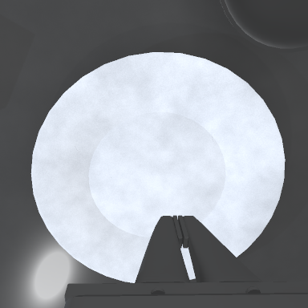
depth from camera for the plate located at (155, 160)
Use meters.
0.263 meters
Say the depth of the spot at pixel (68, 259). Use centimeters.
30.0 centimeters
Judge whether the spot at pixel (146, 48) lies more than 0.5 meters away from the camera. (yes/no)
no
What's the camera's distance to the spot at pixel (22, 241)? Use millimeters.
288 millimeters
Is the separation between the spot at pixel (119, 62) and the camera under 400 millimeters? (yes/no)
yes
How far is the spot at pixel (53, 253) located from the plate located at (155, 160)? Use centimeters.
16.6 centimeters
